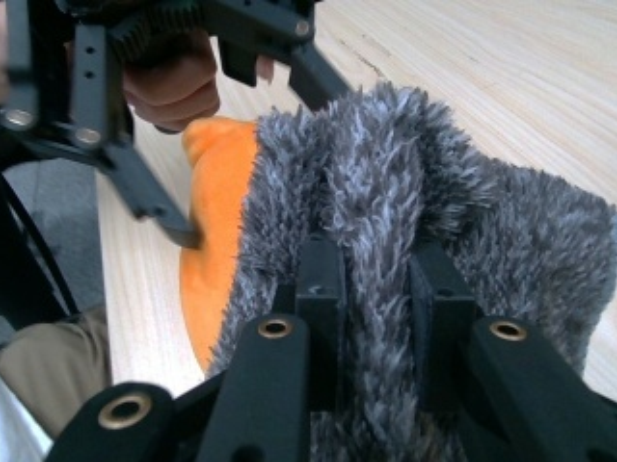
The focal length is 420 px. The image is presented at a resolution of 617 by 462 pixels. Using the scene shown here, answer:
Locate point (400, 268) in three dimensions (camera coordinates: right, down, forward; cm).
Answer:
(1.8, 0.7, 8.0)

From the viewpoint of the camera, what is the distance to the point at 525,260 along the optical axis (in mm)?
91

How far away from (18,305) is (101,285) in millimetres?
766

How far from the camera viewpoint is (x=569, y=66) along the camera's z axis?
0.347m

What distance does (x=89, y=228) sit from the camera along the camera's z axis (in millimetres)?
1348

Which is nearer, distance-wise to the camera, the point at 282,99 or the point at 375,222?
the point at 375,222

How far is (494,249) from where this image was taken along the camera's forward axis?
3.60 inches

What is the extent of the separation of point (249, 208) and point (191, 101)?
135 mm

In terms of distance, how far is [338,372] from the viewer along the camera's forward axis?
2.84 inches

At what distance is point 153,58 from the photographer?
18.4cm

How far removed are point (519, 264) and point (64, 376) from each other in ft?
1.096

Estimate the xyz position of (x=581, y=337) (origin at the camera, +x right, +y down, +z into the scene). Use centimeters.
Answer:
(6.5, 2.6, 9.7)

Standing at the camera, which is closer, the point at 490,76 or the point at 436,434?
the point at 436,434

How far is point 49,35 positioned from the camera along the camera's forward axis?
0.154 m

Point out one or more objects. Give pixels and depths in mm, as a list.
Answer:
- grey fuzzy cloth [419, 193]: 82 mm

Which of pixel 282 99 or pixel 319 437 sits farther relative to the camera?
pixel 282 99

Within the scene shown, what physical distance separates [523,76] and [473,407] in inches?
14.25

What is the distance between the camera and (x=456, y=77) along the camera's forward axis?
1.188 feet
